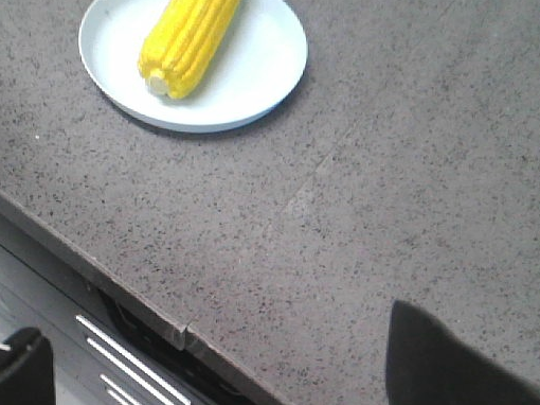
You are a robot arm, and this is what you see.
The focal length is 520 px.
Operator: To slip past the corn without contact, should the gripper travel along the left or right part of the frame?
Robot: right
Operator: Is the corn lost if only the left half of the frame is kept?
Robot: no
